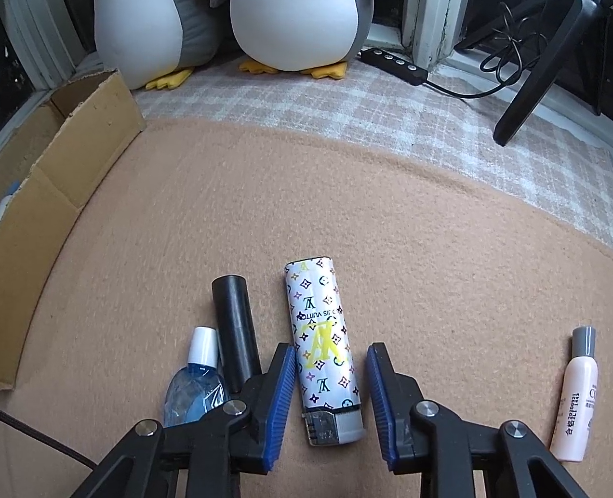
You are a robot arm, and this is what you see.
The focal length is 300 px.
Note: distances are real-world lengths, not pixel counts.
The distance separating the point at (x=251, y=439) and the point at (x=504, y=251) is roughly 15.5 centimetres.
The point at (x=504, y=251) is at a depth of 14.1 centimetres.
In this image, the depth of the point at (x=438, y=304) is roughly 13.1 centimetres.
